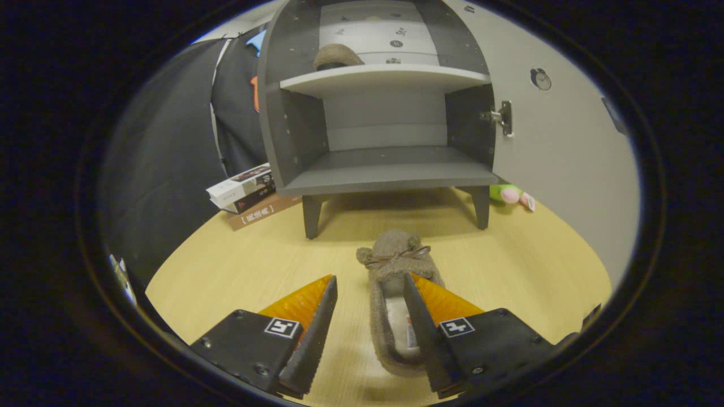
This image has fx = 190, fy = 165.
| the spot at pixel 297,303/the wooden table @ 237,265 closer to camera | The spot at pixel 297,303 |
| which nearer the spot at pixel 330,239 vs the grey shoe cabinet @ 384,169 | The grey shoe cabinet @ 384,169 |
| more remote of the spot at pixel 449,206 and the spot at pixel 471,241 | The spot at pixel 449,206 |
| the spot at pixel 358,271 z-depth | 27.8cm |
